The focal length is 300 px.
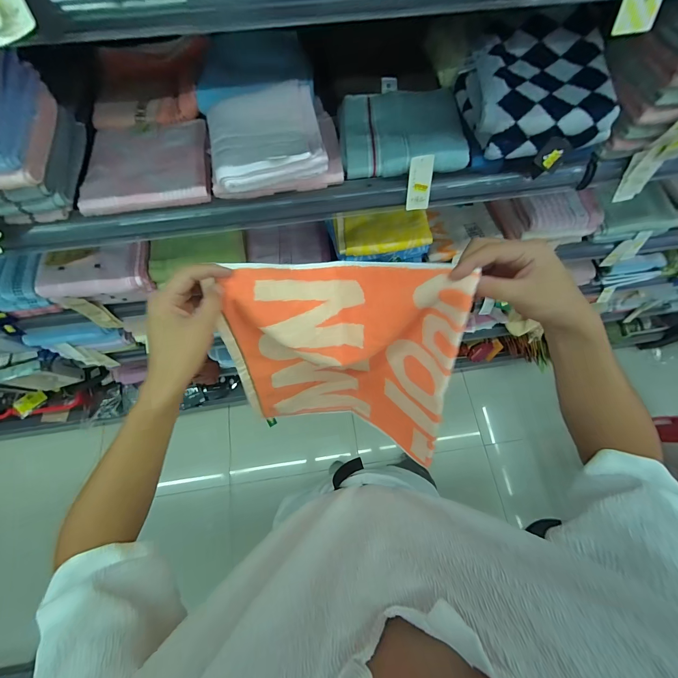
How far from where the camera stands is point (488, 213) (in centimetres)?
73.1

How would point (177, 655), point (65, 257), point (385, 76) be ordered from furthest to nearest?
point (65, 257) > point (385, 76) > point (177, 655)

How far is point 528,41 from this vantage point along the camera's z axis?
1.394 ft

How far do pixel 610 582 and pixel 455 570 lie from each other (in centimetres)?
11.1

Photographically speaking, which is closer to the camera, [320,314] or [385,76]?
[320,314]

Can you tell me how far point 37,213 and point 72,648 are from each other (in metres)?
0.512

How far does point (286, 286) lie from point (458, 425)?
5.656 ft

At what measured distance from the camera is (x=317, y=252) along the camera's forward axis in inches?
27.27

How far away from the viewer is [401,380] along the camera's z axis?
458mm

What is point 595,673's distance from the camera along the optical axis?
0.567ft

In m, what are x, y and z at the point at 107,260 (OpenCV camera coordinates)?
(-0.458, -0.155, 0.602)

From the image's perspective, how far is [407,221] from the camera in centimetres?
60.8

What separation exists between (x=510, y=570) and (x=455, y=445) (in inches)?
58.83

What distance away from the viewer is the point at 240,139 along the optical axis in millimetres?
435

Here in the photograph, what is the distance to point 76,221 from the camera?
45.9cm

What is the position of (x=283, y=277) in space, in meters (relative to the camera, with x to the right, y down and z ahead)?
(-0.068, -0.075, 0.370)

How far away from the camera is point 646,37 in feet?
1.309

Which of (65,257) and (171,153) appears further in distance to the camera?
(65,257)

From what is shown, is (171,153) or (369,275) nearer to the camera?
(369,275)

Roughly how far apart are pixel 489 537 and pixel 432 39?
2.542 ft

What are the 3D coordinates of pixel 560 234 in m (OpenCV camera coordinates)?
(0.498, -0.234, 0.683)

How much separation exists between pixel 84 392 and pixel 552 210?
1.829 metres

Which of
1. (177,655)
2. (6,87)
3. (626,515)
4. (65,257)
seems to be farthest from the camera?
(65,257)
